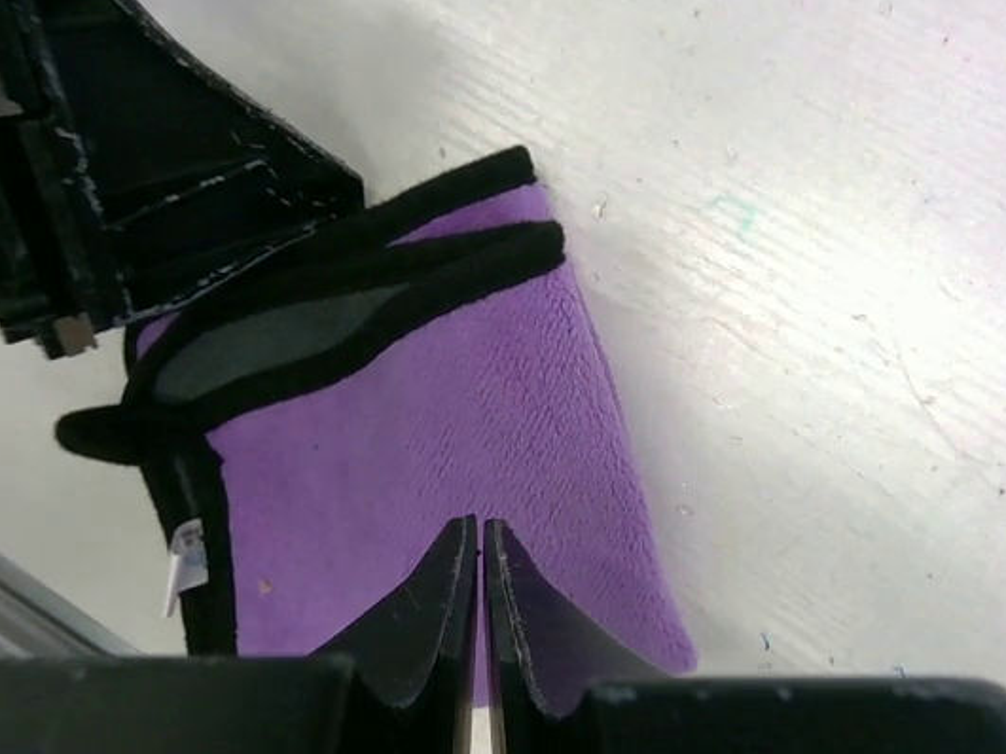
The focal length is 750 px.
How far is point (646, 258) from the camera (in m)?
0.214
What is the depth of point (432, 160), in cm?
22.2
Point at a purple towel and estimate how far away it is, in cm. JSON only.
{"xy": [484, 415], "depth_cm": 20.5}
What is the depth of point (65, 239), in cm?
15.3
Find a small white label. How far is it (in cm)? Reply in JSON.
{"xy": [190, 563], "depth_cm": 23.4}
